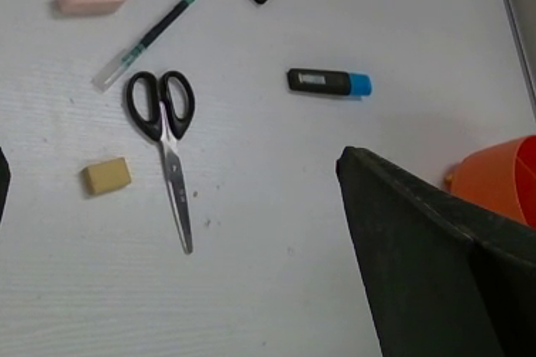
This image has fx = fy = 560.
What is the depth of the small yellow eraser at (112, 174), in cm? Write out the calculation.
Actual size ≈ 3.4 cm
Endpoints: (85, 183), (128, 170)
Size in the image = sqrt((128 - 85)^2 + (183 - 170)^2) = 45 px
Depth = focal length * actual size / size in the image = 560 * 3.4 / 45 = 42.3 cm
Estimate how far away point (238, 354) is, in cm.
44.8
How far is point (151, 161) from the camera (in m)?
0.466
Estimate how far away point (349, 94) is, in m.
0.595
